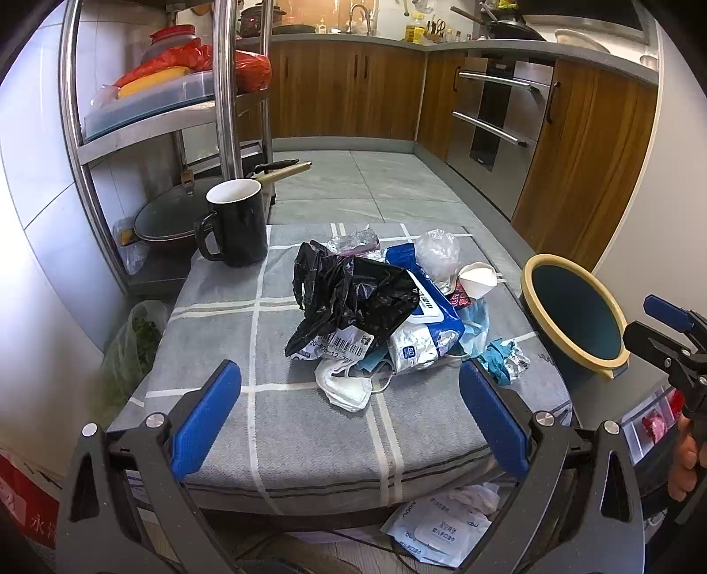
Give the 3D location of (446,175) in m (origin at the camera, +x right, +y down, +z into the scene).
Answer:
(0.532, -0.630, 1.337)

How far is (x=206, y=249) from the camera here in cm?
34.2

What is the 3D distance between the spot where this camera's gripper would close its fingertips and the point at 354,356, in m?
0.14

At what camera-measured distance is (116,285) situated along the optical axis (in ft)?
1.70

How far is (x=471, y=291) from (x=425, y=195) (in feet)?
3.42

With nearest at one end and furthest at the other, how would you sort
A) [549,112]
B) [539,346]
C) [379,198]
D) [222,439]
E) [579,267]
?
1. [222,439]
2. [539,346]
3. [579,267]
4. [549,112]
5. [379,198]

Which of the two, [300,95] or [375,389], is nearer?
[375,389]

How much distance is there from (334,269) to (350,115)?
168.3 centimetres

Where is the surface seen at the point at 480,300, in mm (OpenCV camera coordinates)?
(173, 14, 330)

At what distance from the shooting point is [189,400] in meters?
0.07

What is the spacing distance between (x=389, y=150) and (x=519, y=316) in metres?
1.68

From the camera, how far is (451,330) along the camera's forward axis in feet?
0.90

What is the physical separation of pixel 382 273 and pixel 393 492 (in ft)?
0.73

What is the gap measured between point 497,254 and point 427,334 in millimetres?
809

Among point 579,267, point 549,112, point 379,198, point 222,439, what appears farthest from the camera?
point 379,198

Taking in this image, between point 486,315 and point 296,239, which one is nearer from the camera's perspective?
point 486,315

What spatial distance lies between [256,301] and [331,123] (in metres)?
1.61

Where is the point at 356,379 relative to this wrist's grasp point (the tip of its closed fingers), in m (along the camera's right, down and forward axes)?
(0.007, 0.057, 0.141)

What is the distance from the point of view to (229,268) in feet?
1.32

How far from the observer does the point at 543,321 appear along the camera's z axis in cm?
30.1

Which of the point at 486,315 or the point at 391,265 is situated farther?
the point at 486,315

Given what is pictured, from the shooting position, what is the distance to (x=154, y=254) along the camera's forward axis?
23.33 inches

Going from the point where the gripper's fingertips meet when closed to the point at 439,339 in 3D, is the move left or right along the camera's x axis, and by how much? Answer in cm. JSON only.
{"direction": "right", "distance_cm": 9.1}

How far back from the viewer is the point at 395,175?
1.37 metres

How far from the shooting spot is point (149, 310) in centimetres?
41.3

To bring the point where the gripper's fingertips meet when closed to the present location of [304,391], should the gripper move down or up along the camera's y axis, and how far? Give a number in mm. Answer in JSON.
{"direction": "down", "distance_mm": 72}

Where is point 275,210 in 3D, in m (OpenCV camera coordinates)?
(-0.291, -0.313, 1.009)
